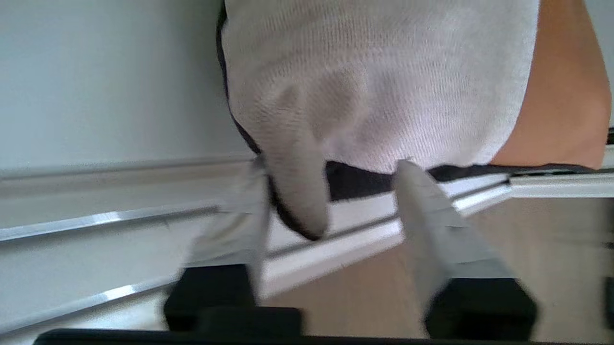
In this picture, how far from the camera is the spot at column 505, row 243?
Maybe 29.5 inches.
I want the one farther from the camera, the spot at column 181, row 94 or the spot at column 17, row 89.
Probably the spot at column 181, row 94.
Tell me the distance from the viewpoint to the spot at column 74, row 141.
The depth is 7.6 inches.
What's the distance from my viewpoint to the spot at column 559, row 213?
Depth: 41.1 inches.
